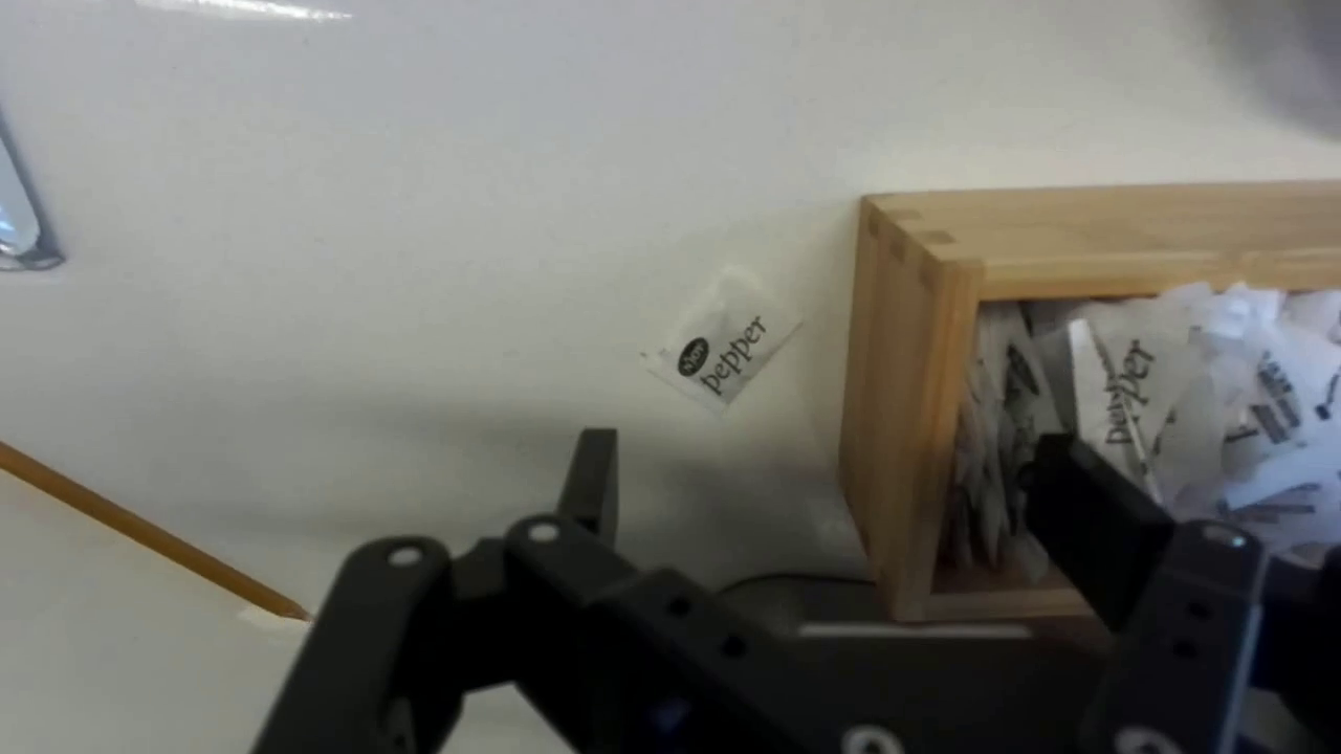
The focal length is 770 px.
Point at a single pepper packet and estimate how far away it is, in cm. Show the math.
Position in the image: (722, 350)
Endpoints: (679, 387), (768, 290)
Apparent size = √((768 - 679)² + (387 - 290)²) = 132 px
Real size ≈ 3.8 cm
Distance = focal length × real size / apparent size = 770 × 3.8 / 132 = 22.2 cm
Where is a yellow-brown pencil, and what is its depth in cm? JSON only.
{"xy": [148, 531], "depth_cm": 23.7}
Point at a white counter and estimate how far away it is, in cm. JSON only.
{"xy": [419, 157], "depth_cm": 19.0}
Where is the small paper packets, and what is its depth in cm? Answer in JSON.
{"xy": [1121, 387], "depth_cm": 14.1}
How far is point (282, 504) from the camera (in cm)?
23.4
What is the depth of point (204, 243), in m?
0.198
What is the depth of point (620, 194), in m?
0.196
